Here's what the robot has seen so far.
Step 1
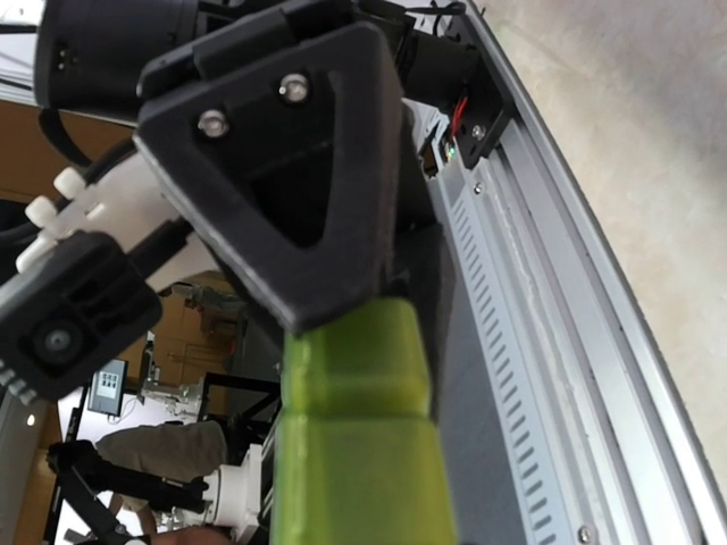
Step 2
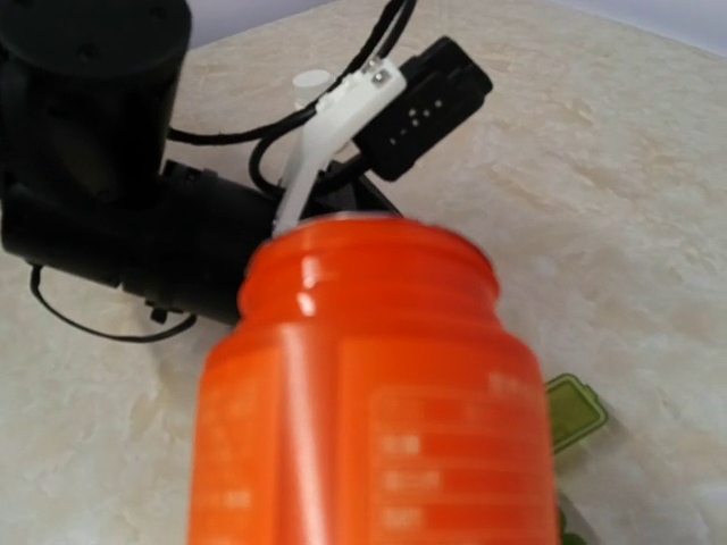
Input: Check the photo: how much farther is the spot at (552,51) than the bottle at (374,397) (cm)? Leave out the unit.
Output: 47.8
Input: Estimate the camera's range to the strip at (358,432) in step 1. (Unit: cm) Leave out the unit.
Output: 8.3
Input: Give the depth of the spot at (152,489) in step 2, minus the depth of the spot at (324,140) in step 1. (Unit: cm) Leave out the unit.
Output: 11.2
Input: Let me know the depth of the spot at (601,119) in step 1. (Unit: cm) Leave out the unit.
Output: 32.6
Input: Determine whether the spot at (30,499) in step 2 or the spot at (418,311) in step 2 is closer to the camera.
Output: spot at (418,311) in step 2
